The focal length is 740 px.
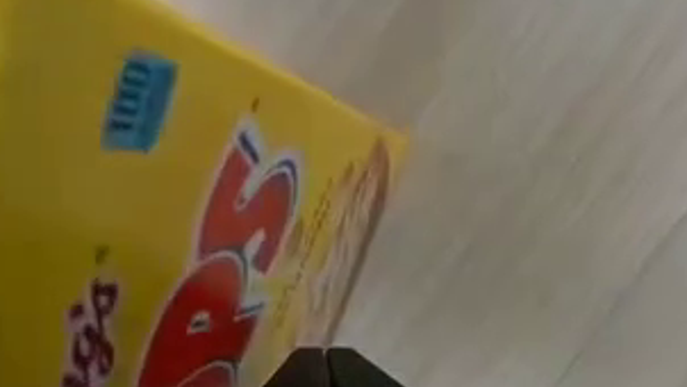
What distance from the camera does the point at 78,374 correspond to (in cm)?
6.3

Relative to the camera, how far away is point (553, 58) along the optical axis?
14.5 centimetres

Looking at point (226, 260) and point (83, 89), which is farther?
point (226, 260)

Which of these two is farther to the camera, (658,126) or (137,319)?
(658,126)

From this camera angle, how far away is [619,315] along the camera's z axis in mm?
183

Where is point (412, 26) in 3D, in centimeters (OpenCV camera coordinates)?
(1.3, -3.2, 15.0)

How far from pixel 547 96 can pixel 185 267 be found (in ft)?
0.301

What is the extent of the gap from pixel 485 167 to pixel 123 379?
0.093 meters

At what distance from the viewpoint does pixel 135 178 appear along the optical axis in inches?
2.46

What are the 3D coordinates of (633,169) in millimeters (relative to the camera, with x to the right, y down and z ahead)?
(52, -4, 141)

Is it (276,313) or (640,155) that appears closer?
(276,313)

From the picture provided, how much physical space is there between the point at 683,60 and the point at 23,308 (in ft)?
0.408

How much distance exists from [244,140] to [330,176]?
3.5cm

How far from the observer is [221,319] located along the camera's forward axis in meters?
0.087

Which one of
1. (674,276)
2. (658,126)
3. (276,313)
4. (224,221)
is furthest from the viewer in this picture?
(674,276)

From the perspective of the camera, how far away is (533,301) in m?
0.143

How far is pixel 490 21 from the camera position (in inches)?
5.80

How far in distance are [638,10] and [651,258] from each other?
0.216 ft

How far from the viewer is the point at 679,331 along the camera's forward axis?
18.0 cm

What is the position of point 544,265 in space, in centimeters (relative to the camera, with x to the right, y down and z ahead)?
(3.7, 1.4, 14.3)

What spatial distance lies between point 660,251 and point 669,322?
0.017 metres

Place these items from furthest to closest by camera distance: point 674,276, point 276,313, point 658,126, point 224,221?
1. point 674,276
2. point 658,126
3. point 276,313
4. point 224,221

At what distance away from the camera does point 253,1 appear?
158 millimetres
